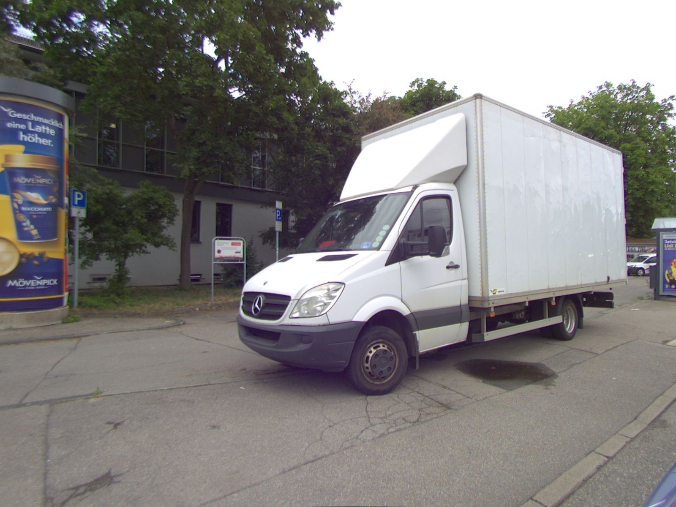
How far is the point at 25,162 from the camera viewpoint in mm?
7553

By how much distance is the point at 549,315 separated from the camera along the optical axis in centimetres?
626

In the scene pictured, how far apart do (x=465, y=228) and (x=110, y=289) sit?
11122 mm

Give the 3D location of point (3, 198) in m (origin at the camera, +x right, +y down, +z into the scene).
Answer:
(-5.70, -0.90, 7.43)

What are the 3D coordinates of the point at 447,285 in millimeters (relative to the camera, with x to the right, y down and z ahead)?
(1295, 361, 4912)

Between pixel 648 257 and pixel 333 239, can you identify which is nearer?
pixel 333 239

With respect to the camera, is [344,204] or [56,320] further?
[56,320]

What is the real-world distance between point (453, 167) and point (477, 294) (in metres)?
1.57

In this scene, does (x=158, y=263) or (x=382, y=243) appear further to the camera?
(x=158, y=263)

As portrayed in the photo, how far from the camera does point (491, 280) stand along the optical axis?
511 centimetres

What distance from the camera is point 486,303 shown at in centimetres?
513

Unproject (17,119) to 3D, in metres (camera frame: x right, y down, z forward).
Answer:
(-5.51, -2.23, 7.48)

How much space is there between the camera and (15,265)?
7.52 meters

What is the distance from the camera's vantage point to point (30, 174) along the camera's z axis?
24.9 ft

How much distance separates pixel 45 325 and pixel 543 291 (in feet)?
27.3

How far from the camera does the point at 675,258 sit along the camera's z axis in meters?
13.1

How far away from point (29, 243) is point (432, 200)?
6944mm

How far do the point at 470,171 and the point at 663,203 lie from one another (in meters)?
39.2

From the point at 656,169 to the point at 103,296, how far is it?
40.6 meters

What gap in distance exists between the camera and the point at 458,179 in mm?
5429

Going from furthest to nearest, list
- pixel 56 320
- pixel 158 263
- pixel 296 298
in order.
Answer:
1. pixel 158 263
2. pixel 56 320
3. pixel 296 298

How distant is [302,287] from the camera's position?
4.08 m

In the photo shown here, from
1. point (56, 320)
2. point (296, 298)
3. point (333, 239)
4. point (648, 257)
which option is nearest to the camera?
point (296, 298)
